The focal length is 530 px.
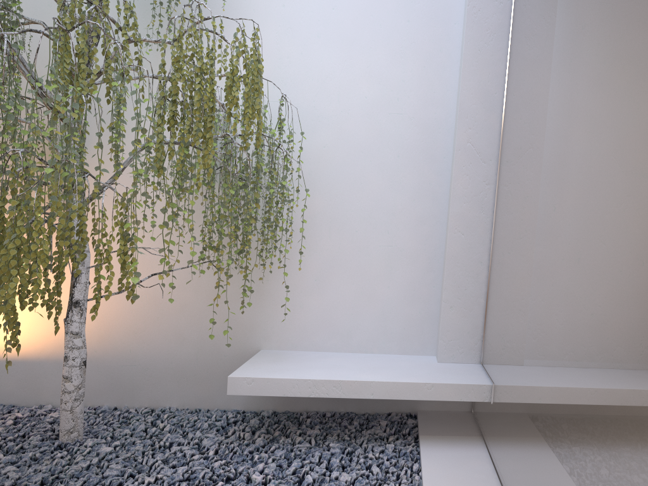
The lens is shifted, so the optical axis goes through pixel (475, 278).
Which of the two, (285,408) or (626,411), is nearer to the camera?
(626,411)

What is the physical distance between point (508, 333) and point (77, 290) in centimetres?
232

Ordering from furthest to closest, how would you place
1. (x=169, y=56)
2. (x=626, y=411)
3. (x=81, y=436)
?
(x=169, y=56), (x=81, y=436), (x=626, y=411)

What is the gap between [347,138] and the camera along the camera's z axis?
3.50 meters

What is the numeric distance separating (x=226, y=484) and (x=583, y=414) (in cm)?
182

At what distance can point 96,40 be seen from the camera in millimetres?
2103

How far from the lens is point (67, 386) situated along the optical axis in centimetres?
285

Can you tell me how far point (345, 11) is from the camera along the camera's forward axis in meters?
3.44

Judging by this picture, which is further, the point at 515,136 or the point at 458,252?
the point at 458,252

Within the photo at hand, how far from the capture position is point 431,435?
3249mm

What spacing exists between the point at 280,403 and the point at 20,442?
134 centimetres

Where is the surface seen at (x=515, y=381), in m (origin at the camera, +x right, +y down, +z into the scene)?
(0.21, 0.48, 2.51)

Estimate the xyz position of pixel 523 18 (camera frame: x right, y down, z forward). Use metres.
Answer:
(0.25, -1.48, 3.01)

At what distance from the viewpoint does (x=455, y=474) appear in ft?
8.95

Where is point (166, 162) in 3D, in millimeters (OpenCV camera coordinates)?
(-1963, -739, 3370)

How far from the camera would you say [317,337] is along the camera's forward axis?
3580mm

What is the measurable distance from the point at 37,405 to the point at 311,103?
2.58 metres

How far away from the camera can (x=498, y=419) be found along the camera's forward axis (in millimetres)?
2825

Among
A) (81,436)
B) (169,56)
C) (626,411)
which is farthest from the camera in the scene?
(169,56)

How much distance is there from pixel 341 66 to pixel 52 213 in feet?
6.69

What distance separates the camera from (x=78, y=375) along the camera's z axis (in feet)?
9.41

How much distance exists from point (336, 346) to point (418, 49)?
6.71 feet

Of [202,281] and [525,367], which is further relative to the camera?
[202,281]
